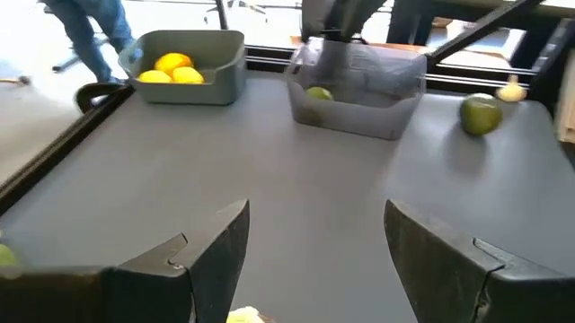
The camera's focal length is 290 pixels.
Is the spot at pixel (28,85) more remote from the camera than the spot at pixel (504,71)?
Yes.

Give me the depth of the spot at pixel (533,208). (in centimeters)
35.0 centimetres.

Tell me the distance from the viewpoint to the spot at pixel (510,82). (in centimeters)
49.3 centimetres.

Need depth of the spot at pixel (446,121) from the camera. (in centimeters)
46.5 centimetres.

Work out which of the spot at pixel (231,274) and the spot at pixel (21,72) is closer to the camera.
The spot at pixel (231,274).

